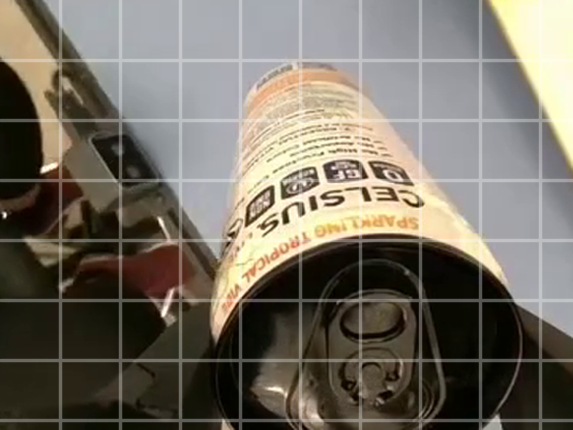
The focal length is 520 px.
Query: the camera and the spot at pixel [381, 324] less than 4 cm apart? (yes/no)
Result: no
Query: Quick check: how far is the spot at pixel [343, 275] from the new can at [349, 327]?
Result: 0.9 cm
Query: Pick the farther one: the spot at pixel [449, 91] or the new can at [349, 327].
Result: the spot at pixel [449, 91]
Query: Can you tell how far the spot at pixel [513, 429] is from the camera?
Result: 8.5 cm
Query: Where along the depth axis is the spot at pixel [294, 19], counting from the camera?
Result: 37.1 cm
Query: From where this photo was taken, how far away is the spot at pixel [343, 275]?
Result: 8.7 cm
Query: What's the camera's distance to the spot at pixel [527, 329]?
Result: 8.7 cm
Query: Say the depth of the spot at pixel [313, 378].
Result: 9.1 cm
